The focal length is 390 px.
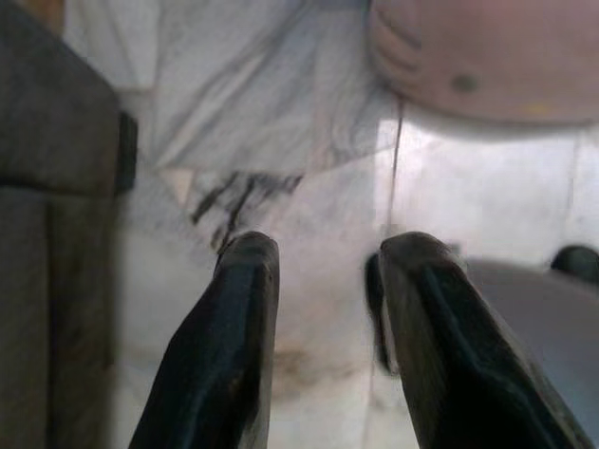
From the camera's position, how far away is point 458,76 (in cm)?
44.8

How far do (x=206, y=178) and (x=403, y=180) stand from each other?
324mm

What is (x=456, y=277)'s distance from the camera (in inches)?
2.80

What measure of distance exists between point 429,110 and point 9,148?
560mm

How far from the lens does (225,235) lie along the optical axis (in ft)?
2.126

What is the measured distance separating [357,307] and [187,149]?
0.386m

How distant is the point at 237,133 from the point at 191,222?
0.171 metres

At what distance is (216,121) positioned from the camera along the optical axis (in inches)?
25.35

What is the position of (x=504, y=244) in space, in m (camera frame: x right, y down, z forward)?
(0.309, 0.030, 0.576)

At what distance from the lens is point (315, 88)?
2.011 ft

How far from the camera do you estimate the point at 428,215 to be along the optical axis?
592mm

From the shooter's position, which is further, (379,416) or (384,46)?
(379,416)

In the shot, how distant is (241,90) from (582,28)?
459mm

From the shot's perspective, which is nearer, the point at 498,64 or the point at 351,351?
the point at 498,64

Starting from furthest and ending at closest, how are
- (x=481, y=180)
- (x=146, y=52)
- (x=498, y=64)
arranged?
(x=146, y=52)
(x=481, y=180)
(x=498, y=64)

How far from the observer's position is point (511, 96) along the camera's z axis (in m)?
0.462

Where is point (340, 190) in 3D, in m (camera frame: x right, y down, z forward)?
(0.065, -0.054, 0.613)

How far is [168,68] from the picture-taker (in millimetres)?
657

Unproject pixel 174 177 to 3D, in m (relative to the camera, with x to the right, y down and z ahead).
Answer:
(-0.215, -0.080, 0.661)

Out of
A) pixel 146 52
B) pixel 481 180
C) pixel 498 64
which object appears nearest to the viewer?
pixel 498 64

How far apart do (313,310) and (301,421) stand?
0.190 m

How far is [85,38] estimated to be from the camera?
2.258ft
